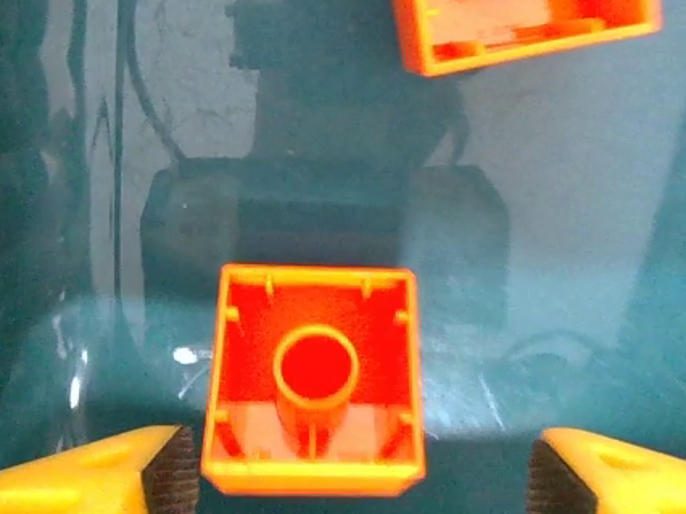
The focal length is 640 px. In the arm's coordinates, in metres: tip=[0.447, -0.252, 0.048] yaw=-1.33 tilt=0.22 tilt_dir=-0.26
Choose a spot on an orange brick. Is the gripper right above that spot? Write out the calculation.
Orange brick: at (313, 382)
Spot straight below the gripper: (360, 456)
Offset right in the picture ≈ -0.007 m
Offset up in the picture ≈ 0.005 m
Picture right, in the arm's axes = (cos(yaw), sin(yaw)) = (cos(-1.33), sin(-1.33)) = (0.238, -0.971)
Picture up, in the arm's axes = (-sin(yaw), cos(yaw)) = (0.971, 0.238)
Move = offset right × picture right + offset up × picture up = -0.007 × (0.238, -0.971) + 0.005 × (0.971, 0.238) = (0.003, 0.008) m
Goal = tip + move = (0.447, -0.252) + (0.003, 0.008) = (0.450, -0.244) m
Length of the move = √(0.003² + 0.008²) = 0.009 m
Lined up (within 0.02 m)? 0.009 < 0.02, so yes
